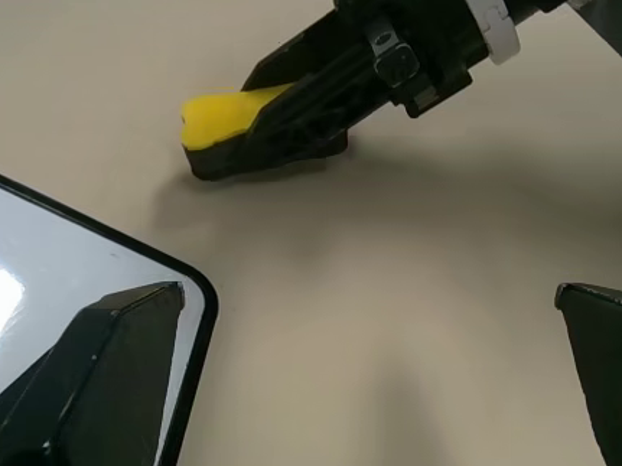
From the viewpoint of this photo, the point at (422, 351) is 7.5 inches away.
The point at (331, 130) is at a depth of 9.3 inches.
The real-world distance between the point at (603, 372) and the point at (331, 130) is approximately 6.6 inches.
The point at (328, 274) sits 8.8 inches from the camera.
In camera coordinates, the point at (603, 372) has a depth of 3.4 inches.
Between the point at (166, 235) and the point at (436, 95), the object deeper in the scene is the point at (166, 235).
